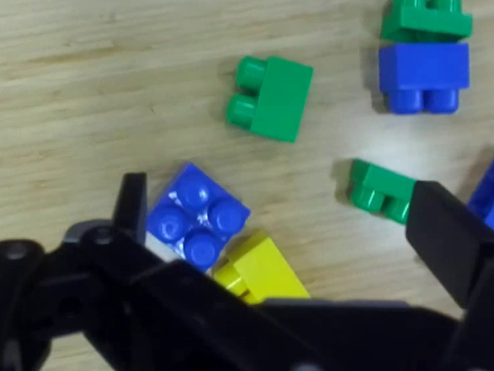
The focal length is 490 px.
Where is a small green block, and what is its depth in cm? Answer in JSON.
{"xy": [381, 194], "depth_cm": 40.0}
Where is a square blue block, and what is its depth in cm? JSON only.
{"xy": [198, 216], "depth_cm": 37.2}
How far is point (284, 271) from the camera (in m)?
0.391
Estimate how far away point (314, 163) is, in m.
0.423
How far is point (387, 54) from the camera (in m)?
0.408
